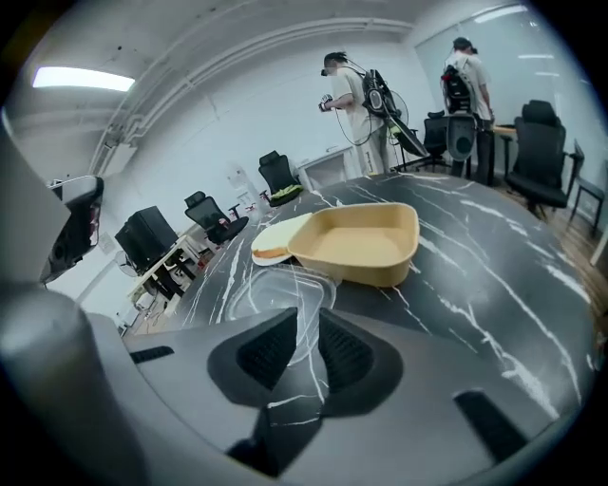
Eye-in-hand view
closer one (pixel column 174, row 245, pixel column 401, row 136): Pixel column 401, row 136
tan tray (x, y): column 356, row 245
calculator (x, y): No calculator in this image
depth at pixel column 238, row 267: 313mm
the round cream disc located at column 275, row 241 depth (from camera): 262mm
